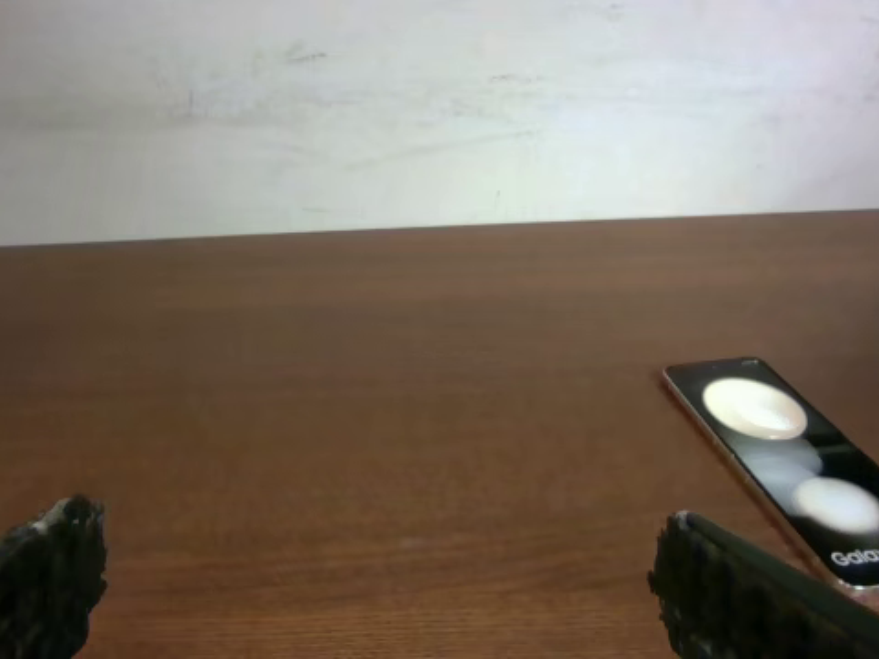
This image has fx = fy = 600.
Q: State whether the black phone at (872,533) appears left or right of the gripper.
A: right
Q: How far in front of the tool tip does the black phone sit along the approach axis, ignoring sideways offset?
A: ~14.1 cm
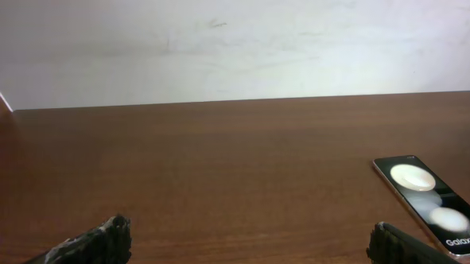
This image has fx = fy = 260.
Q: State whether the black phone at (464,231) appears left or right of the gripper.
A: right
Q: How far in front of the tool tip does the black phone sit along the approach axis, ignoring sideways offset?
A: ~14.1 cm
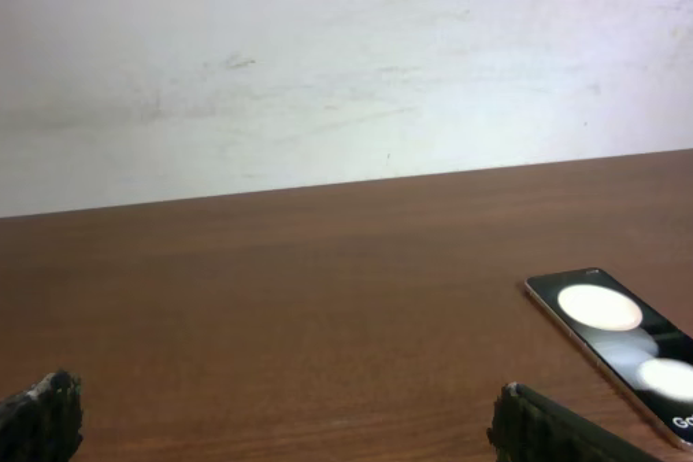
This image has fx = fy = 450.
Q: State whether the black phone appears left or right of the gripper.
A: right
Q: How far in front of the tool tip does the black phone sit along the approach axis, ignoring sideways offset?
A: ~15.4 cm
